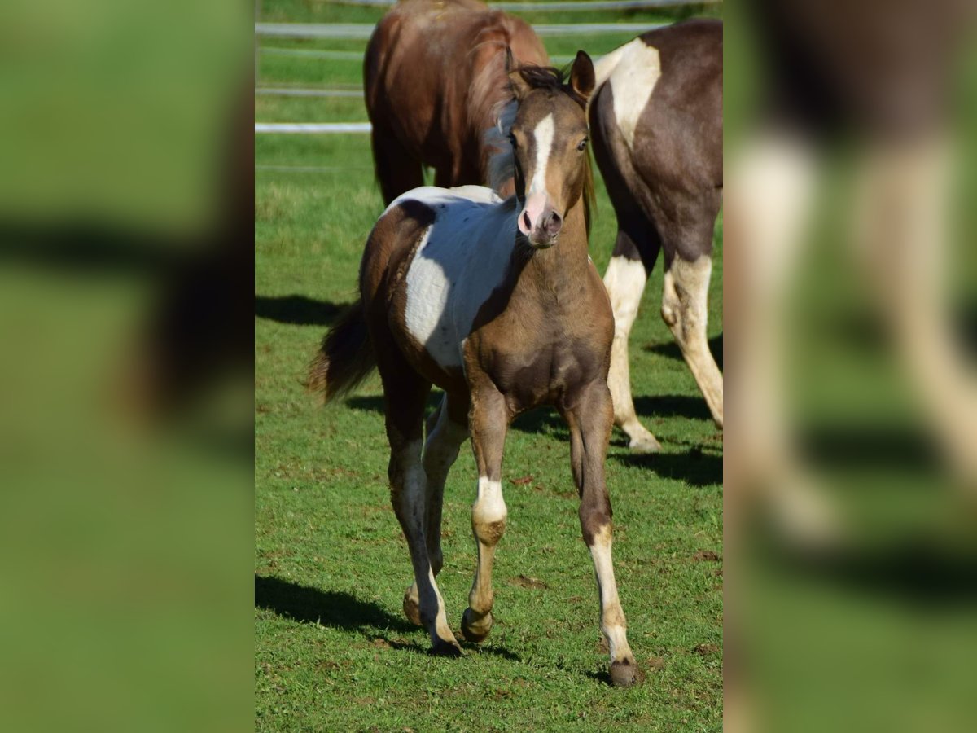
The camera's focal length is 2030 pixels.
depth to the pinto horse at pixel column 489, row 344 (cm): 420.2
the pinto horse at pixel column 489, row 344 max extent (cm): 122.0
